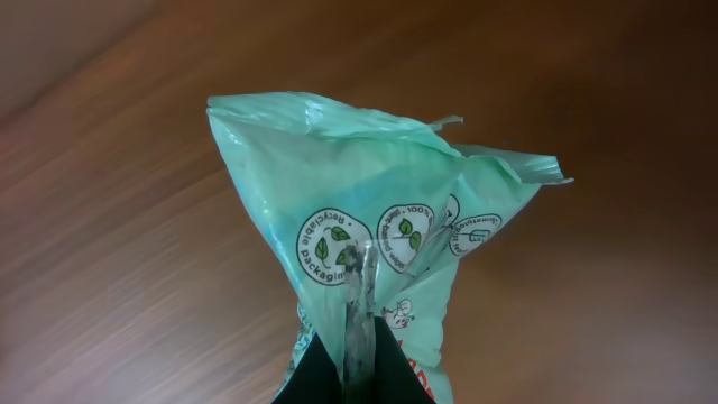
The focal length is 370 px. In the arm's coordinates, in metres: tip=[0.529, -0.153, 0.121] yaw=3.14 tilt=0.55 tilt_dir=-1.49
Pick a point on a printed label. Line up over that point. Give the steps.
Printed label: at (330, 228)
Going straight down, the gripper lands at: (366, 282)
Offset right in the image ~ -0.005 m
Offset up in the image ~ 0.027 m
Image right, in the arm's axes = (cos(yaw), sin(yaw)) = (cos(3.14), sin(3.14)) = (-1.000, 0.002)
Image up, in the arm's axes = (-sin(yaw), cos(yaw)) = (-0.002, -1.000)
Move = offset right * image right + offset up * image up = -0.005 * (-1.000, 0.002) + 0.027 * (-0.002, -1.000) = (0.005, -0.027) m
Goal = tip + move = (0.529, -0.153) + (0.005, -0.027) = (0.534, -0.180) m
Length of the move = sqrt(0.005**2 + (-0.027)**2) = 0.027 m
Lined up to begin with (within 0.02 m)? 0.027 >= 0.02, so no
